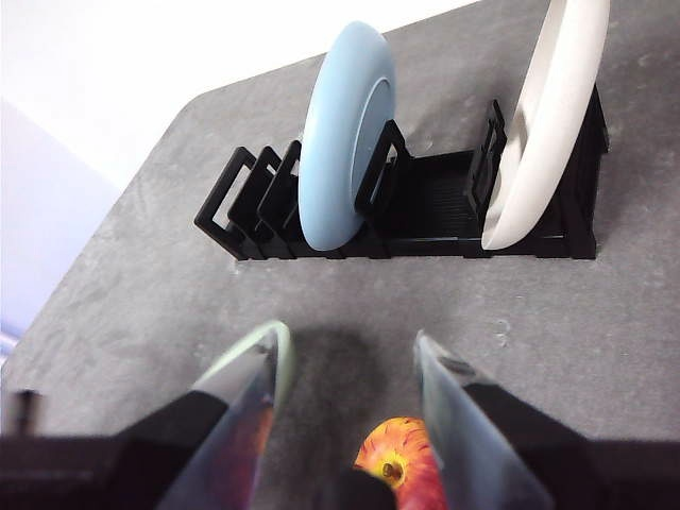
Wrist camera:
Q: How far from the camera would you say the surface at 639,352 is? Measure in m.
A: About 0.304 m.
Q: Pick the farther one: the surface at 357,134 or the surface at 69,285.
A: The surface at 69,285.
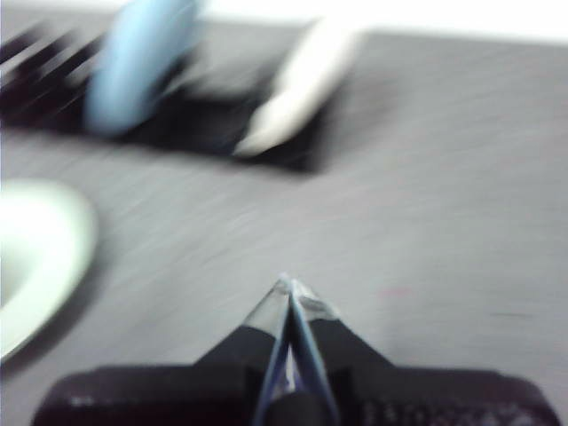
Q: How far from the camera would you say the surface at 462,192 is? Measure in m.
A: About 0.408 m.
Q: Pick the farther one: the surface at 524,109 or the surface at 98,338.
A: The surface at 524,109.
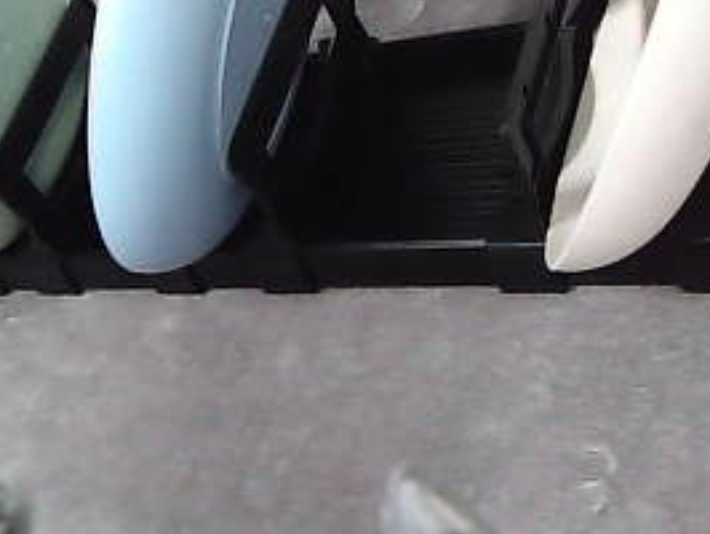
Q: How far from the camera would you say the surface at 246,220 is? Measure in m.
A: About 0.464 m.
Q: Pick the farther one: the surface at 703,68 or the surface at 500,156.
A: The surface at 500,156.
